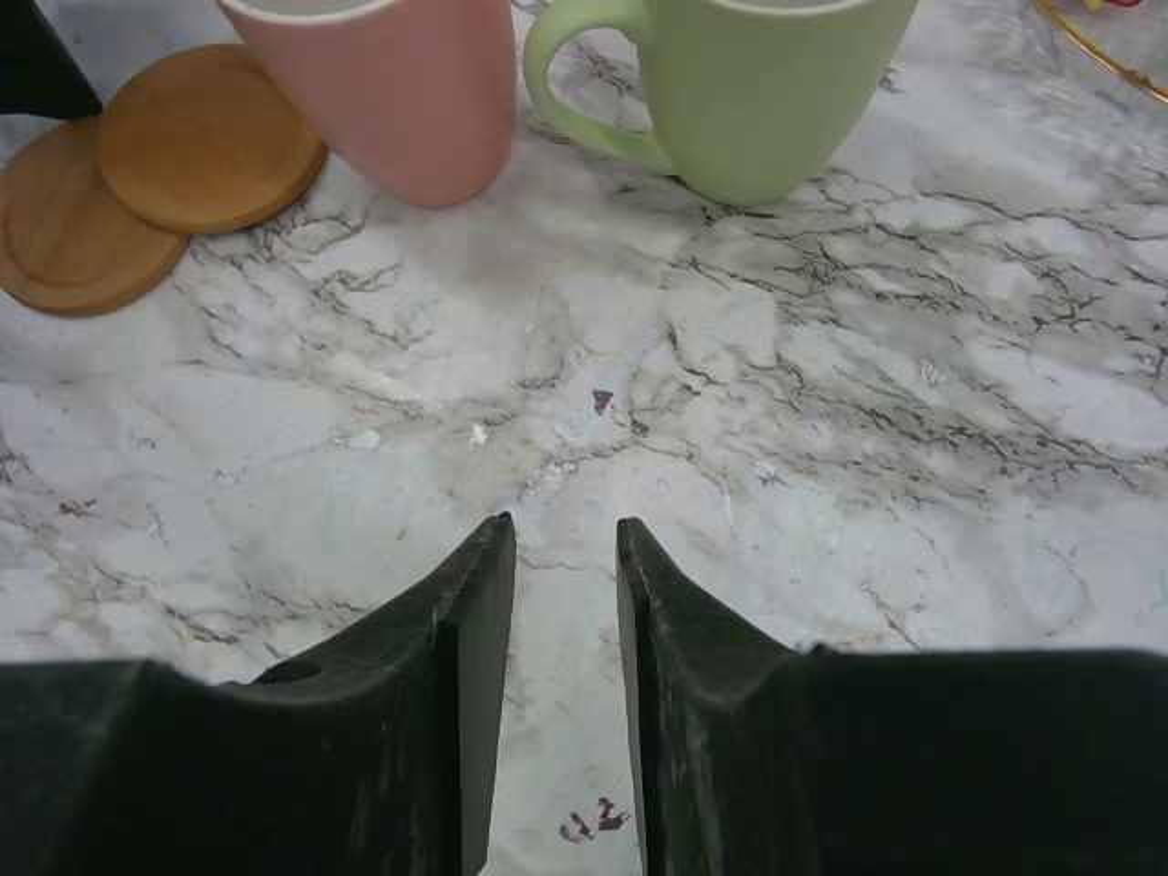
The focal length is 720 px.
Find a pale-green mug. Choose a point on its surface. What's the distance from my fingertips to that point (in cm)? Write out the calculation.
Where the fingertips would meet: pixel (561, 537), depth: about 14.9 cm
Pale-green mug: pixel (760, 86), depth: about 19.4 cm
Ahead = object depth - fingertip depth = 19.4 - 14.9 = 4.5 cm
Right of the fingertips: about 5.2 cm
Down from the fingertips: about -11.7 cm
Distance = sqrt(ahead^2 + right^2 + down^2) = sqrt(4.5^2 + 5.2^2 + (-11.7)^2) = 13.6 cm
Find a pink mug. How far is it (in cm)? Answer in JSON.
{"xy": [404, 83], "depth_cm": 20.9}
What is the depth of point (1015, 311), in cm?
25.1
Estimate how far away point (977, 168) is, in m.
0.266
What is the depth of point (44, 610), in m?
0.254
